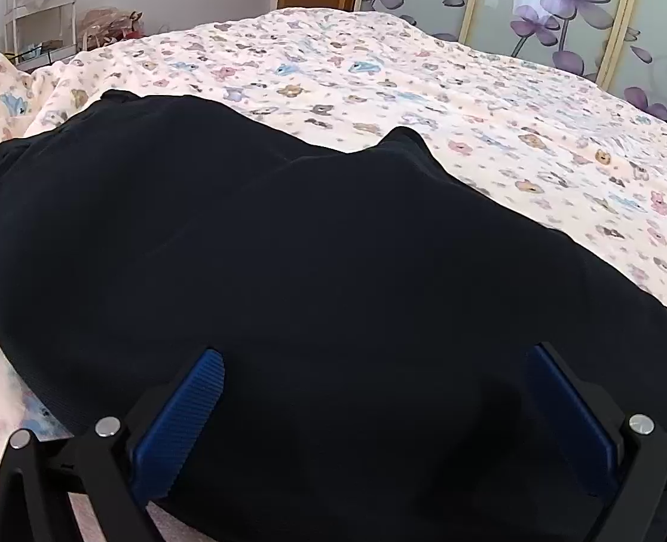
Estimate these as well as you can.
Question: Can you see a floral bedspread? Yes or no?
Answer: yes

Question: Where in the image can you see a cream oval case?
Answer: not visible

